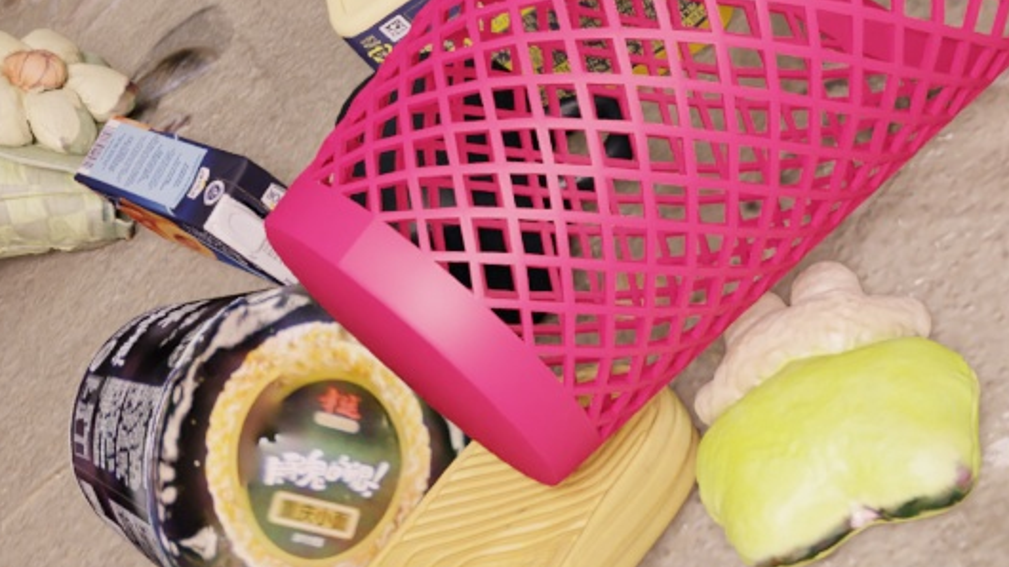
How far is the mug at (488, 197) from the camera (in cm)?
68.7
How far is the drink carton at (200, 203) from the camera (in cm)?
83.1
